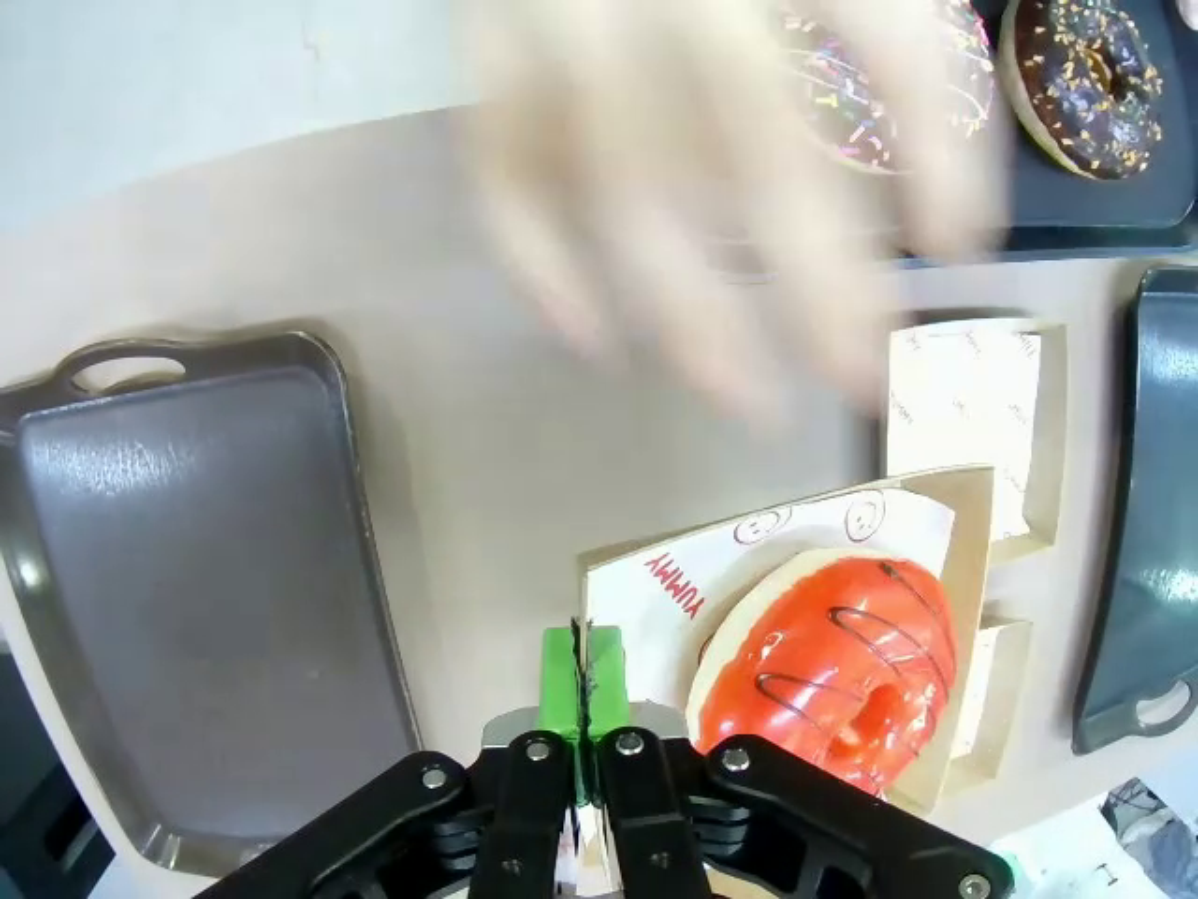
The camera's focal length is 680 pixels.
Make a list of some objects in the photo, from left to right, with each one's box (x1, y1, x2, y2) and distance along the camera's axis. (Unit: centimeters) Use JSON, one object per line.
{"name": "gray rectangular tray", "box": [0, 333, 417, 877], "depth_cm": 35.1}
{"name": "white cardboard box", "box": [580, 466, 994, 815], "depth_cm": 15.9}
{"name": "red frosted donut", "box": [687, 549, 957, 794], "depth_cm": 16.4}
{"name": "white cardboard box", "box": [882, 317, 1067, 564], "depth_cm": 36.4}
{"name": "dark blue tray", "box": [1073, 268, 1198, 755], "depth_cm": 43.0}

